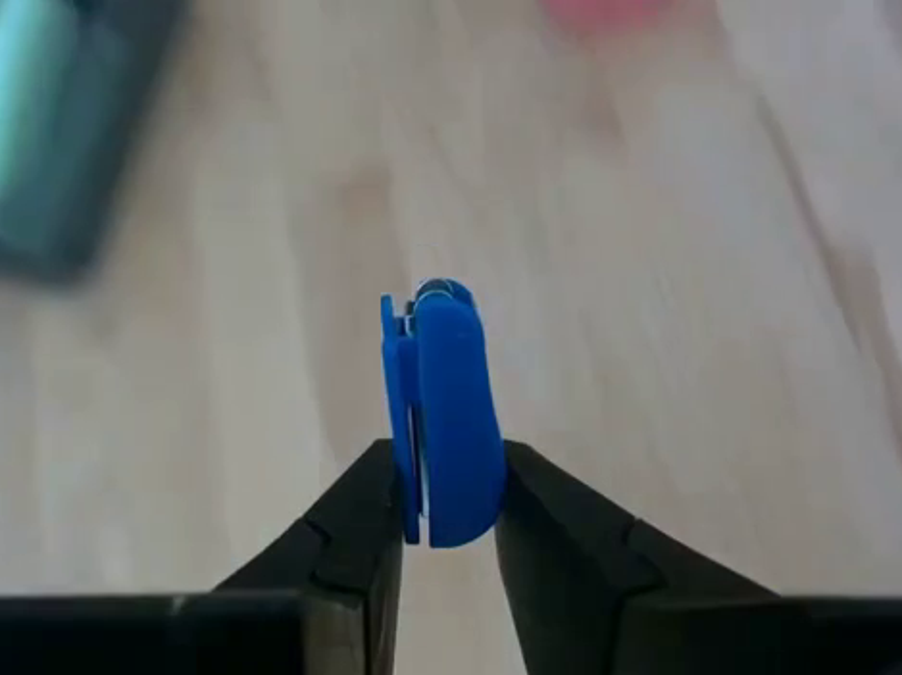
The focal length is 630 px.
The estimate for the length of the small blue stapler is 4 cm.
